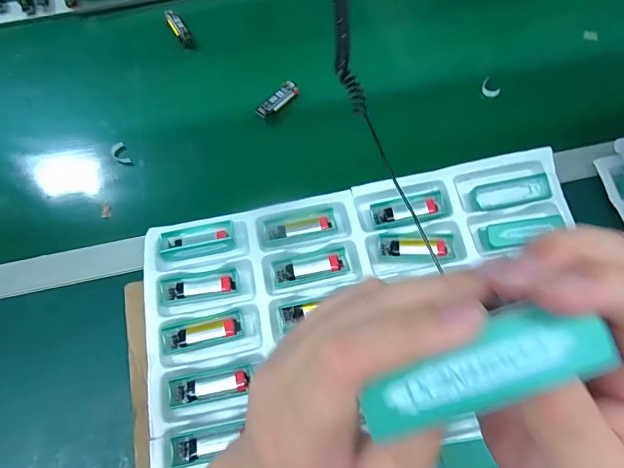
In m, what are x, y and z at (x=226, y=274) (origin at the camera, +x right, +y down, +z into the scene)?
(-0.090, 0.043, 0.445)

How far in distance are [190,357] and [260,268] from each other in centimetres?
11.1

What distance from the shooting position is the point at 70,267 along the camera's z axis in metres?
0.486

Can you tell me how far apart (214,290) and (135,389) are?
4.64 inches

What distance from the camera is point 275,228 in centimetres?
46.5

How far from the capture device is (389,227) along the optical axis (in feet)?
1.517

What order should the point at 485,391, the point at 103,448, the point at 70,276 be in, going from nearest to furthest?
1. the point at 485,391
2. the point at 103,448
3. the point at 70,276

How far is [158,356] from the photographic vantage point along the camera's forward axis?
40.8cm

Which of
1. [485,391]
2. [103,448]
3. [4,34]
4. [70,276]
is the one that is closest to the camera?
[485,391]

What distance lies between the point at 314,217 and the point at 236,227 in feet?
0.288

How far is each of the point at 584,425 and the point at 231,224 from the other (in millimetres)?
389

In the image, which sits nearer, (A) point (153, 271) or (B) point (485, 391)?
(B) point (485, 391)

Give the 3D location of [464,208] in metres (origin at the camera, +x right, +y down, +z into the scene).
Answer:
(0.169, -0.029, 0.468)

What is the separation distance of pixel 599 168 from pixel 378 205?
0.259 meters

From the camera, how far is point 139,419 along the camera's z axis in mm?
393

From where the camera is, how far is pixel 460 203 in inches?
18.23

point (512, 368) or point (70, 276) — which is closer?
point (512, 368)

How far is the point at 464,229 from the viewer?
0.449 metres

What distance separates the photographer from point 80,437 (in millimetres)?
412

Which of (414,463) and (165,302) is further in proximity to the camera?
(165,302)

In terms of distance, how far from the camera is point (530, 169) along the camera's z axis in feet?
1.555

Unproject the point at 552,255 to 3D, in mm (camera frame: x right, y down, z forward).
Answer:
(76, 7, 134)

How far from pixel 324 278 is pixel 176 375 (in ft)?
0.563
